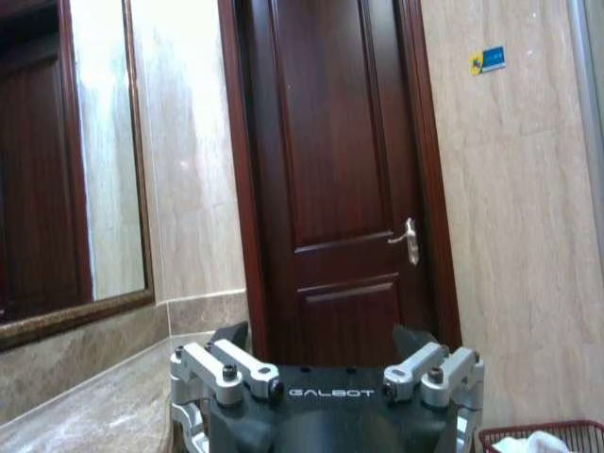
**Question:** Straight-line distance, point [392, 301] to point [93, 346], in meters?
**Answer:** 1.11 m

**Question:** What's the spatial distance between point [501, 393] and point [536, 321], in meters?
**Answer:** 0.24 m

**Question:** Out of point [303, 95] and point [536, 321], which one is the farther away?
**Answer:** point [303, 95]

